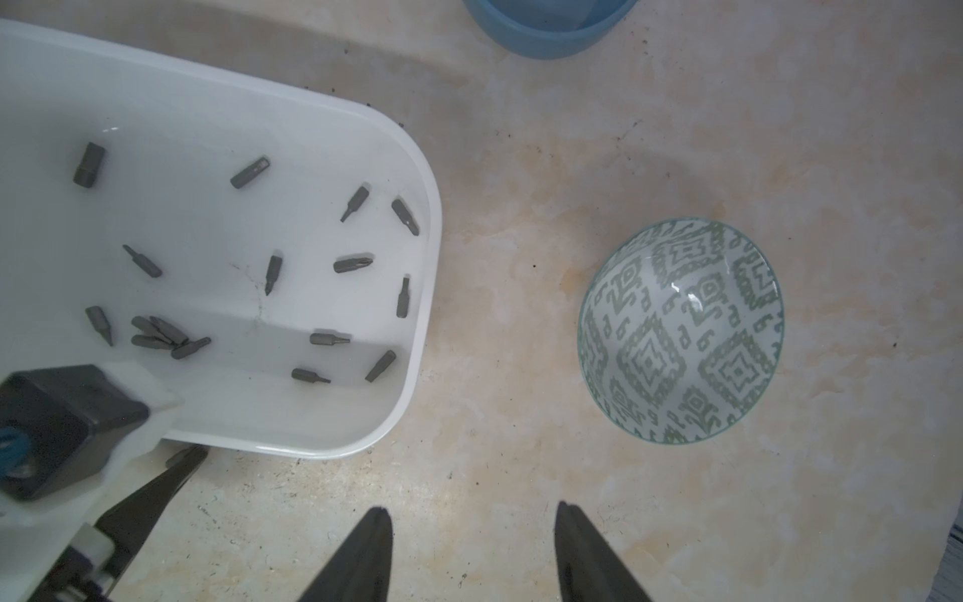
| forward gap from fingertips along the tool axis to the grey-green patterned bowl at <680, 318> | 15 cm |
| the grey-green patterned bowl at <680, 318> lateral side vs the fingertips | Right |
